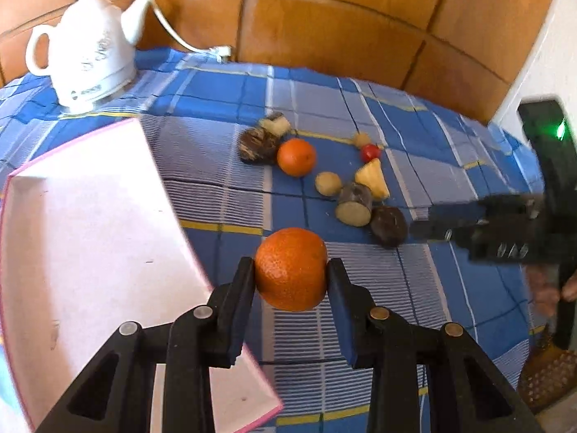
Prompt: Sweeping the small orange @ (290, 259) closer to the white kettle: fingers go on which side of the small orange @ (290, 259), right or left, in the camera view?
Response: right

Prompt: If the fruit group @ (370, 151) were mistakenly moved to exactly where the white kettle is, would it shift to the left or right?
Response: left

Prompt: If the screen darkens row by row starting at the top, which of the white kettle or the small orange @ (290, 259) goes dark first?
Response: the white kettle

